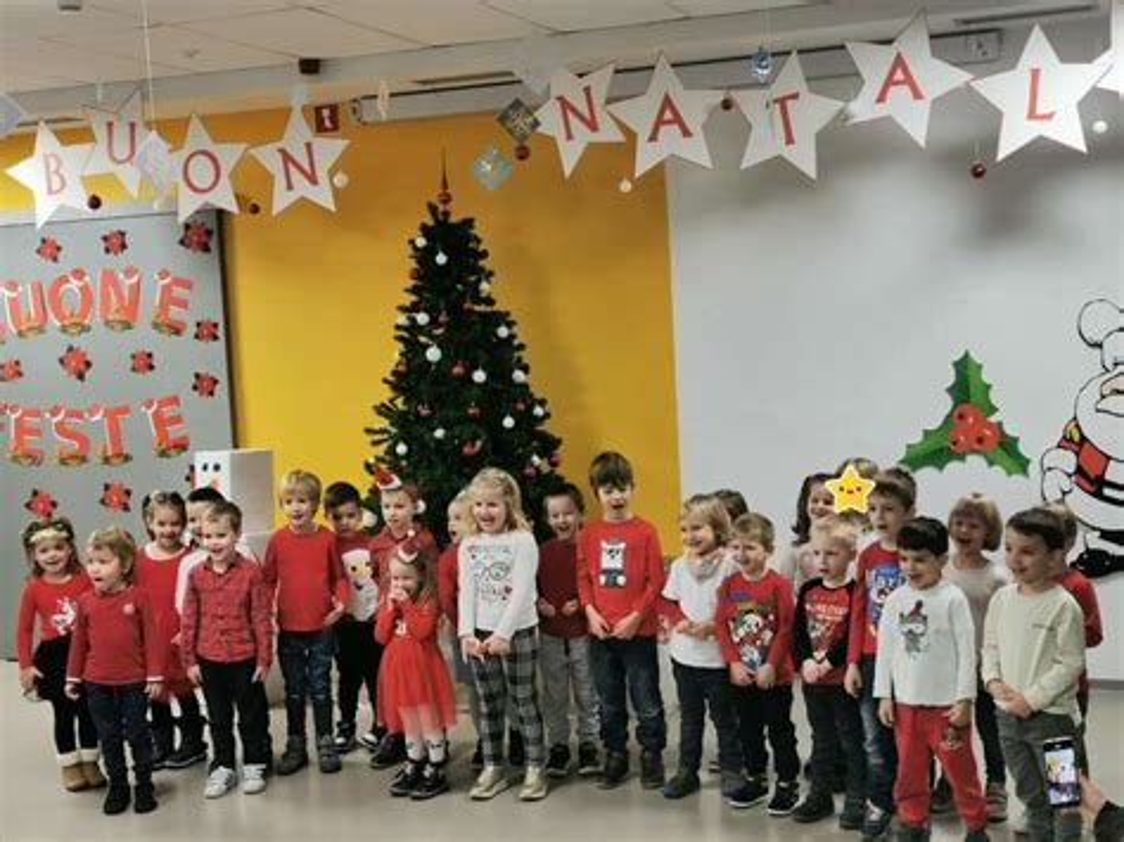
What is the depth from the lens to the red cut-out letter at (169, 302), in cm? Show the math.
Opposite edges: (175, 274), (168, 334)
True size across the view ~ 35.8 cm
Apparent size = sqrt((175 - 168)**2 + (334 - 274)**2) = 60 px
Focal length ~ 1320 px
Depth = focal length * true size / apparent size = 1320 * 35.8 / 60 = 787.6 cm
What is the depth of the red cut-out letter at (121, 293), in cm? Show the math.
Opposite edges: (124, 267), (124, 328)
True size across the view ~ 36.5 cm
Apparent size = 328 - 267 = 61 px
Depth = focal length * true size / apparent size = 1320 * 36.5 / 61 = 789.8 cm
